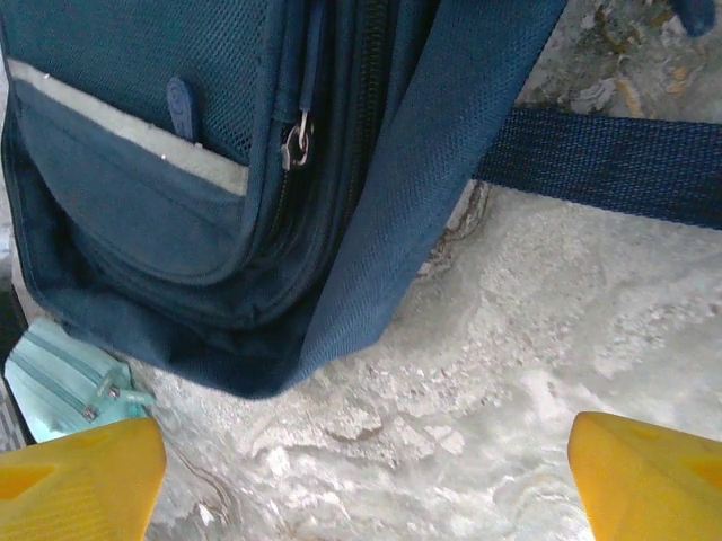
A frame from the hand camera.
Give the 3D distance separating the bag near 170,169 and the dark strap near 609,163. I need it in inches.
5.4

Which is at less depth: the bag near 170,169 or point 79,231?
bag near 170,169

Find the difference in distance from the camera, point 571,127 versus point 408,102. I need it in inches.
0.8

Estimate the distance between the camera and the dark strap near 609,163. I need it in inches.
4.6

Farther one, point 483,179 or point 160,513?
point 160,513

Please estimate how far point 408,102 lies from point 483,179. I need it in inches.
2.0

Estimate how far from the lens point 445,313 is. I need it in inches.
6.4

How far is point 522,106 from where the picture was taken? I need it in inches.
5.1

